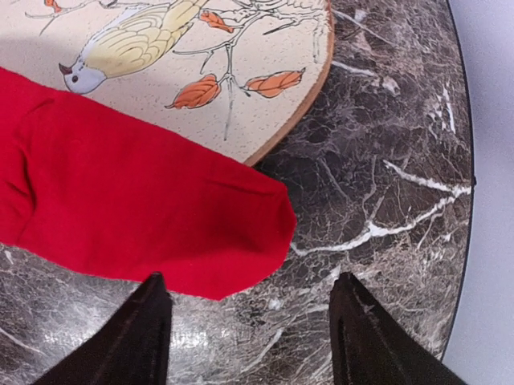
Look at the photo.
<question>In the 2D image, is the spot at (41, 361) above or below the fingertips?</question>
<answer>below</answer>
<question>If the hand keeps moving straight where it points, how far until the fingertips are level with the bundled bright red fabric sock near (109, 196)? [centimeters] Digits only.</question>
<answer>3.9</answer>
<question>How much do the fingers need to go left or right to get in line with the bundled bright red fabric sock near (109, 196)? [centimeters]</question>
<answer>left by 6.2</answer>
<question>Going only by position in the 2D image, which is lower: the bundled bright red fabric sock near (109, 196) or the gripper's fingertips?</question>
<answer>the gripper's fingertips</answer>
